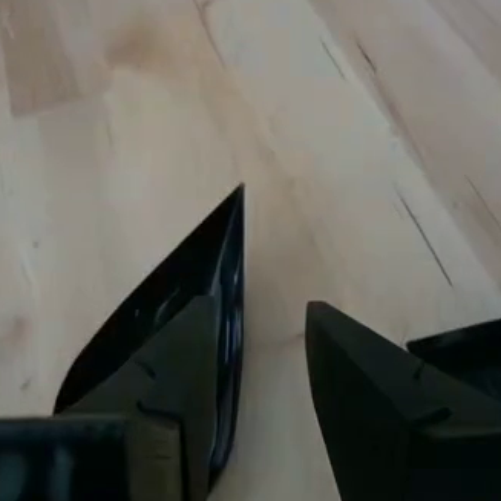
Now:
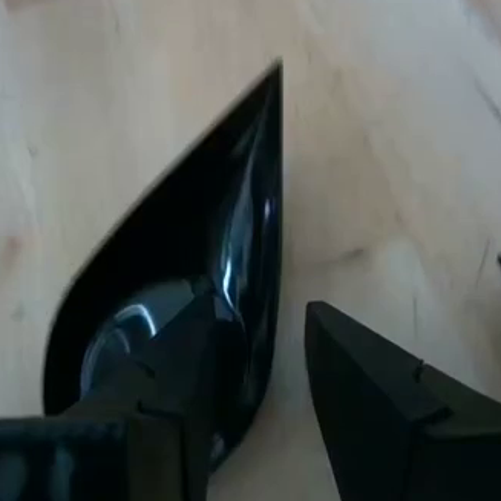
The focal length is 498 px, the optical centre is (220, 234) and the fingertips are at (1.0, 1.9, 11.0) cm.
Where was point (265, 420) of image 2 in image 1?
[230, 477]
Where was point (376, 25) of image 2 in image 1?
[321, 141]
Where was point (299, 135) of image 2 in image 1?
[258, 232]
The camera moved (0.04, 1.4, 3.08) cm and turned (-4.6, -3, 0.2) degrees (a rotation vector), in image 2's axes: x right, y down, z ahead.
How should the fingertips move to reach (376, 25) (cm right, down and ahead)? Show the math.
Match in image 1: (321, 141)
Lens distortion: small
Corrected for the turn = (321, 141) rotated by (4.6, 3, -0.2) degrees = (350, 97)
Disparity in y = 97 − 25 = 72 px
Pixels from centre = 97 − 234 = -137 px
Depth = (focal length × move down − pixels from centre × move ahead) / disparity = (498 × 1.4 − (-137) × 3.08) / 72 = (697.2 − (-421.96)) / 72 = 1119.16 / 72 = 15.5 cm
Right of the camera = (x − centre x) × depth / focal length = (376 − 220) × 15.5 / 498 = 4.9 cm
Down from the camera = (y − centre y) × depth / focal length = (25 − 234) × 15.5 / 498 = -6.5 cm
From the fingertips = (right, down, depth) − fingertips = (4.9, -6.5, 15.5) − (1.0, 1.9, 11.0) = (3.9, -8.4, 4.5) cm
Would the fingertips close on that exact spot? no
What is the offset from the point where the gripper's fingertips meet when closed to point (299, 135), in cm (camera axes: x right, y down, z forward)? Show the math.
Match in image 1: (258, 232)
Lens distortion: small
Corrected for the turn = (258, 232) rotated by (4.6, 3, -0.2) degrees = (284, 192)
Disparity in y = 192 − 135 = 57 px
Pixels from centre = 192 − 234 = -42 px
Depth = (focal length × move down − pixels from centre × move ahead) / disparity = (498 × 1.4 − (-42) × 3.08) / 57 = (697.2 − (-129.36)) / 57 = 826.56 / 57 = 14.5 cm
Right of the camera = (x − centre x) × depth / focal length = (299 − 220) × 14.5 / 498 = 2.3 cm
Down from the camera = (y − centre y) × depth / focal length = (135 − 234) × 14.5 / 498 = -2.9 cm
From the fingertips = (right, down, depth) − fingertips = (2.3, -2.9, 14.5) − (1.0, 1.9, 11.0) = (1.3, -4.8, 3.5) cm
Would the fingertips close on that exact spot? no
